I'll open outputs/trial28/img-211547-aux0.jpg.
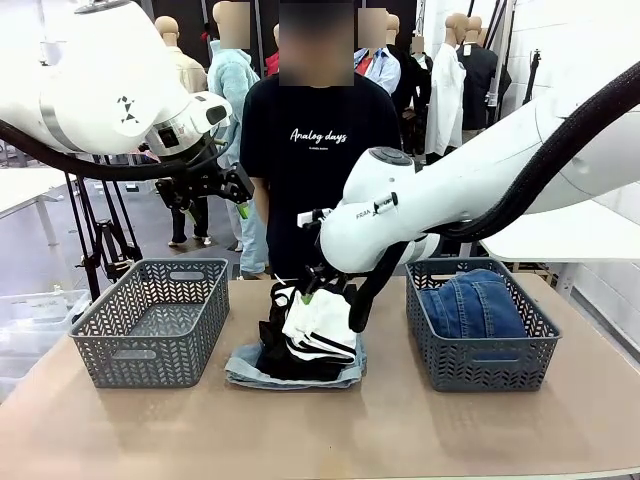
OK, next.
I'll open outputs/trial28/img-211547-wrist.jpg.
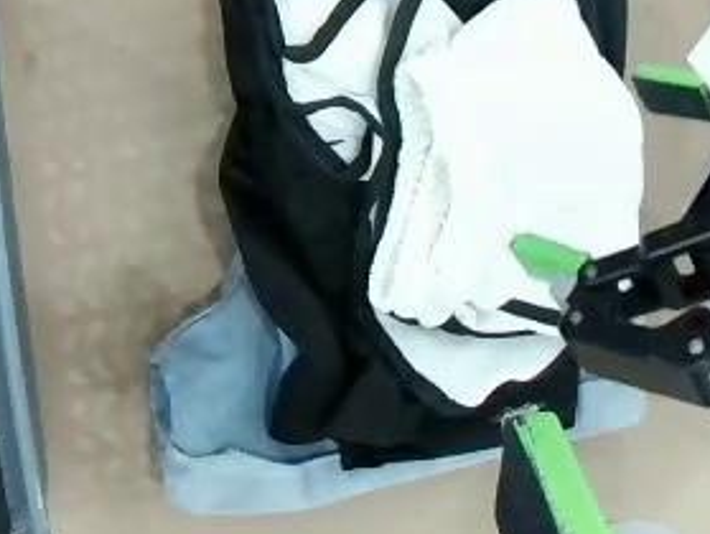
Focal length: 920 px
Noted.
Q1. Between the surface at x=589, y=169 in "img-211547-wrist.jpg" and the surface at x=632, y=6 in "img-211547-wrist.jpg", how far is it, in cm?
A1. 14.9 cm

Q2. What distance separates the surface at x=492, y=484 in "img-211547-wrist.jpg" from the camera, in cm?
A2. 50.0 cm

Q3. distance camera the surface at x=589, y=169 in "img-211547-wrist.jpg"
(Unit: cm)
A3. 42.6 cm

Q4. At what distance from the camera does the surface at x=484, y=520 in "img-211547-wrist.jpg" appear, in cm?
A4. 50.1 cm

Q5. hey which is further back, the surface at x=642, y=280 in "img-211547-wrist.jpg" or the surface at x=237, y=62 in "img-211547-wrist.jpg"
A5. The surface at x=237, y=62 in "img-211547-wrist.jpg"

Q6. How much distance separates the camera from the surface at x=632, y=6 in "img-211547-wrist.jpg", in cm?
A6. 51.6 cm

